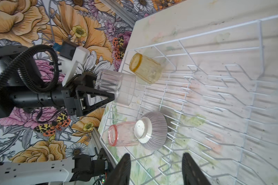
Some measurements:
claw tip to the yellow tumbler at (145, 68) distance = 12.4 inches
